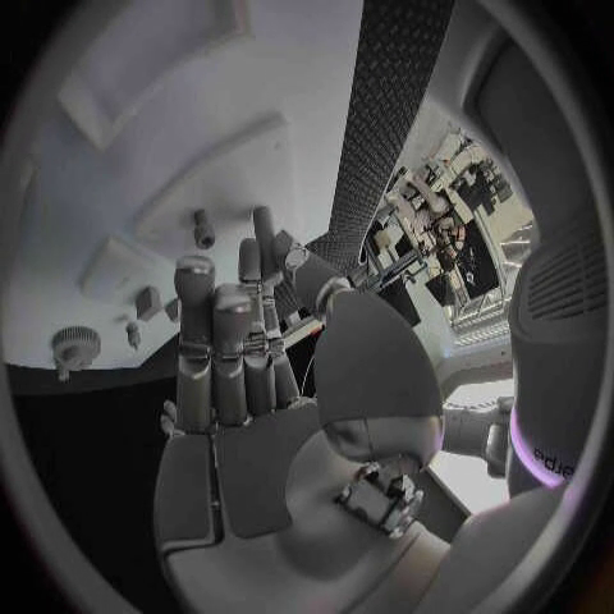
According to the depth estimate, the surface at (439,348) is 3196 mm from the camera.
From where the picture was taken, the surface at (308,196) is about 164 mm away.
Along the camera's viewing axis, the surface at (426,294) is 3217 mm out.
